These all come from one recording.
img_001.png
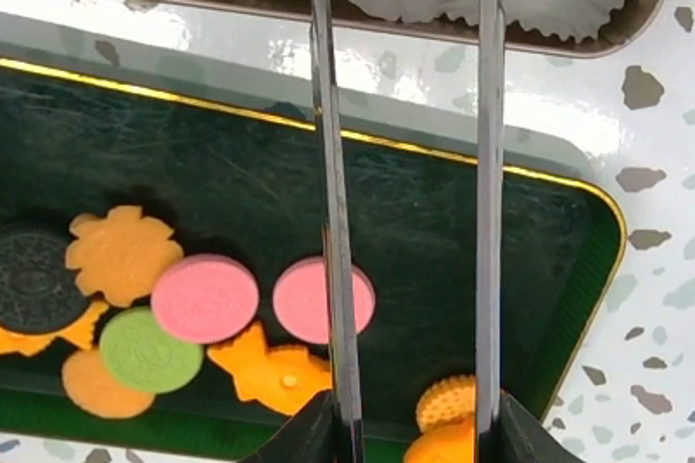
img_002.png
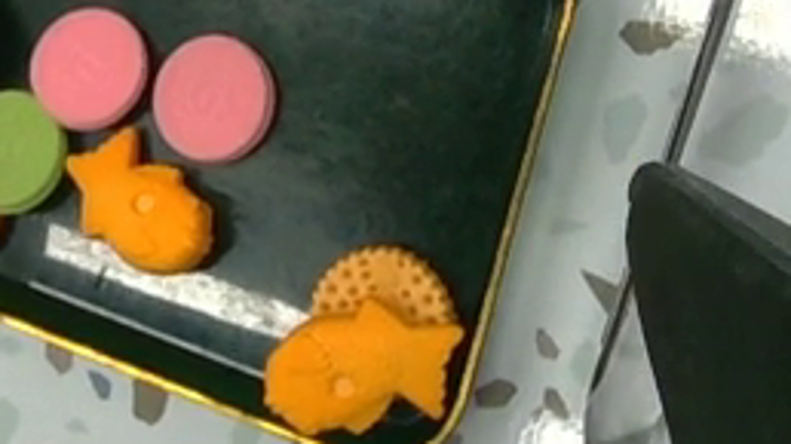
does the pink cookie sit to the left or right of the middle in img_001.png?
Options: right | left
left
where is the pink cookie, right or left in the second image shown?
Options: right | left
left
